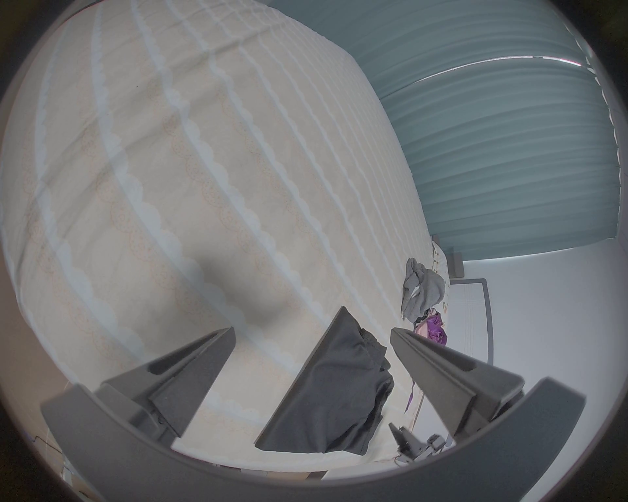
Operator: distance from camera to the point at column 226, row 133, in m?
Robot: Roughly 0.151 meters.
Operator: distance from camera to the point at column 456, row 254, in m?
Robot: Roughly 1.408 meters.
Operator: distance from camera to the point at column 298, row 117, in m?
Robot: Roughly 0.235 meters.
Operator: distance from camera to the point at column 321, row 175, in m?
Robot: Roughly 0.258 meters.
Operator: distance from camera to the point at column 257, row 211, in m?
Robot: Roughly 0.175 meters.
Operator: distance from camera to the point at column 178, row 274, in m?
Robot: Roughly 0.114 meters.
